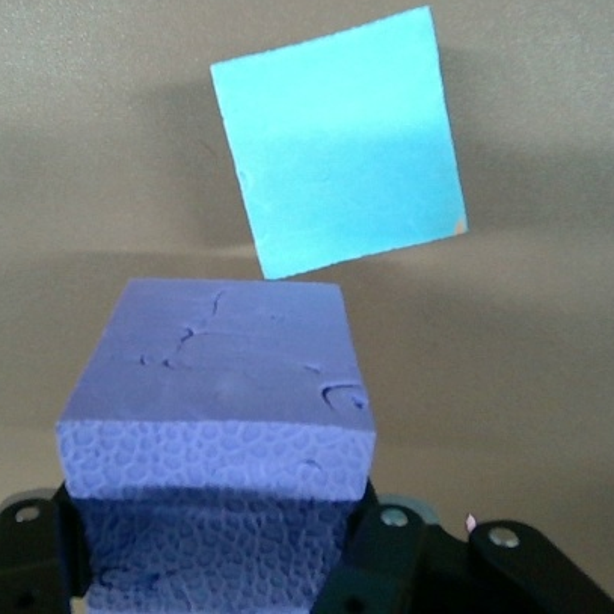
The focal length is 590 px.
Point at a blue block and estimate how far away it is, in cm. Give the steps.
Pixel: (337, 119)
Edge pixels: (319, 38), (373, 253)
Size in the image = √((373 − 319)² + (253 − 38)²) = 222 px
Physical size ≈ 5.9 cm
Distance from the camera = focal length × physical size / size in the image = 590 × 5.9 / 222 = 15.7 cm
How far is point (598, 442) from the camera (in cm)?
24.1
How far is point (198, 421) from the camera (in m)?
0.11
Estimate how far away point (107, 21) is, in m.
0.20
